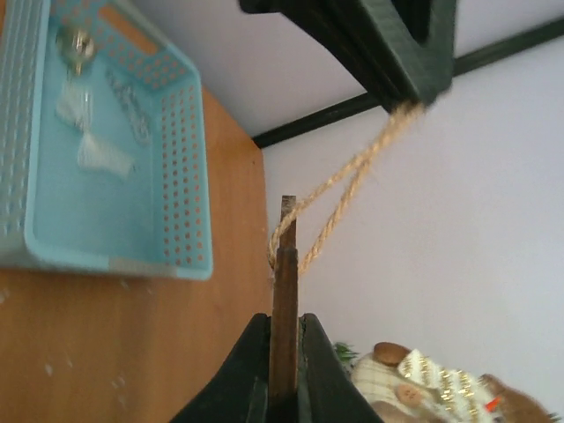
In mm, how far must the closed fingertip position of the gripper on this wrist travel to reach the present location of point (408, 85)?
76

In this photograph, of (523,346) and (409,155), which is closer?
(523,346)

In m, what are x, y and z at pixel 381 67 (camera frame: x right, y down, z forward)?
(0.029, -0.041, 0.099)

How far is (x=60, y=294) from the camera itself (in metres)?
0.312

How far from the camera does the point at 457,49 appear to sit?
719 mm

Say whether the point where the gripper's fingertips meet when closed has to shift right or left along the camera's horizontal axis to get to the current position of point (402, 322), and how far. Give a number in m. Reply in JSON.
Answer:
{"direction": "right", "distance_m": 0.214}

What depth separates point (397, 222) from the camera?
2.249 ft

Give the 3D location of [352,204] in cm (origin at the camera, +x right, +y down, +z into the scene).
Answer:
(15.4, -1.1, 74.4)

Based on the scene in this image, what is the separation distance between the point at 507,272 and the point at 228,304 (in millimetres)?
465

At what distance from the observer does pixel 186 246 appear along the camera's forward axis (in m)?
0.416

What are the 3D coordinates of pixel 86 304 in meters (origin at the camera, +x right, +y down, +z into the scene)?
(-0.190, 0.092, 0.333)

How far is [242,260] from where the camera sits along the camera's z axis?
0.634 m

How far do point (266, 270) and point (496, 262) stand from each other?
42.1 cm

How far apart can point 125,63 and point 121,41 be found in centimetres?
3.5

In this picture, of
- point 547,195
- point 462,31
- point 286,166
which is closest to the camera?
point 547,195

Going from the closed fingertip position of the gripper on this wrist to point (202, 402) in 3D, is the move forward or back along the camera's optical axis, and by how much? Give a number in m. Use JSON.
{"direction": "back", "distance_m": 0.042}

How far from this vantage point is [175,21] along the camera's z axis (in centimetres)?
61.5

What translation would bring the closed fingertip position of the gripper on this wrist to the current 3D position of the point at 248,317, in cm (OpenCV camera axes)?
(-6.0, 15.5, 50.5)

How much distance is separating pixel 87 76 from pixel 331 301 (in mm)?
551

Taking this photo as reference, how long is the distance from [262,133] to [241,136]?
14.2cm

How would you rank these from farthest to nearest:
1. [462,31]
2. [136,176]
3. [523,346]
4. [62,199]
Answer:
[462,31], [523,346], [136,176], [62,199]

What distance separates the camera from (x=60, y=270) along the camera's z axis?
0.315 metres

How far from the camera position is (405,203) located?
2.272 ft

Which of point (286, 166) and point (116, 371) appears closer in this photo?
point (116, 371)

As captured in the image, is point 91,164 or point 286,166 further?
point 286,166

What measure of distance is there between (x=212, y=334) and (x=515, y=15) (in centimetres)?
79.9

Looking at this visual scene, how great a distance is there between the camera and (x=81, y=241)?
13.44 inches
